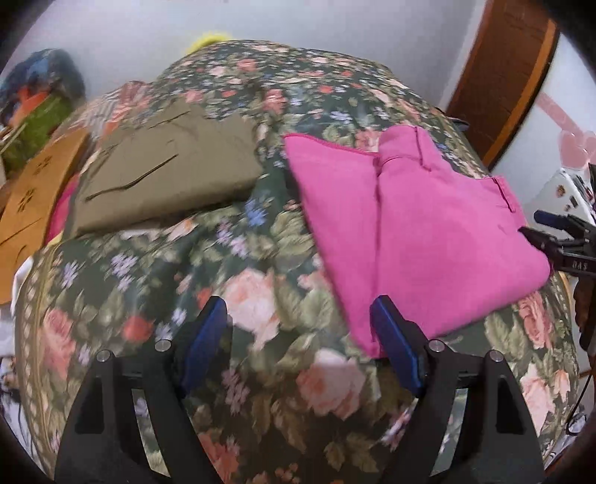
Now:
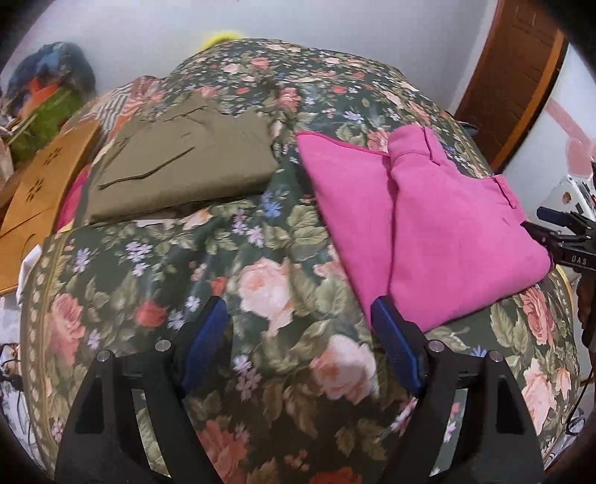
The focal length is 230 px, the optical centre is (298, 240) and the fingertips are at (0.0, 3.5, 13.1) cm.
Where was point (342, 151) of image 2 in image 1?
[330, 152]
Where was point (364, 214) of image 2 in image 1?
[353, 217]
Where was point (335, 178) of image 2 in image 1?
[323, 179]
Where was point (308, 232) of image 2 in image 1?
[293, 240]
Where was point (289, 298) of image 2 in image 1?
[274, 310]
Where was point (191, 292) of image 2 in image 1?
[177, 305]
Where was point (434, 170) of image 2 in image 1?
[423, 172]
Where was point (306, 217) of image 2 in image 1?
[291, 225]
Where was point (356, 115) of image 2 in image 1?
[344, 115]
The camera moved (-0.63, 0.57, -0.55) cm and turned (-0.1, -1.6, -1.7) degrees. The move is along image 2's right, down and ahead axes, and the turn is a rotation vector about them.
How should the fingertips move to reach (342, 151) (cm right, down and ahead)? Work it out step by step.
In image 1: (330, 152)
Lens distortion: small
Corrected for the turn = (330, 152) rotated by (0.1, 1.6, 1.7) degrees = (339, 152)
Disparity in x = 339 − 342 = -3 px, too small to triangulate
Depth ≈ 18.6 cm
Right of the camera ≈ 3.8 cm
Down from the camera ≈ -7.7 cm
From the fingertips = (right, down, depth) − fingertips = (3.8, -7.7, 18.6) − (0.0, 3.5, 13.1) = (3.8, -11.2, 5.5) cm
Between the fingers? no
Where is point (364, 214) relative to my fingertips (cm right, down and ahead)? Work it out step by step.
In image 1: (353, 217)
Lens distortion: small
Corrected for the turn = (353, 217) rotated by (0.1, 1.6, 1.7) degrees = (361, 218)
Disparity in y = 218 − 214 = 4 px, too small to triangulate
Depth ≈ 14.1 cm
Right of the camera = (x − centre x) × depth ÷ focal length = (364 − 298) × 14.1 ÷ 230 = 4.0 cm
Down from the camera = (y − centre y) × depth ÷ focal length = (214 − 240) × 14.1 ÷ 230 = -1.6 cm
From the fingertips = (right, down, depth) − fingertips = (4.0, -1.6, 14.1) − (0.0, 3.5, 13.1) = (4.0, -5.1, 1.0) cm
Between the fingers? no
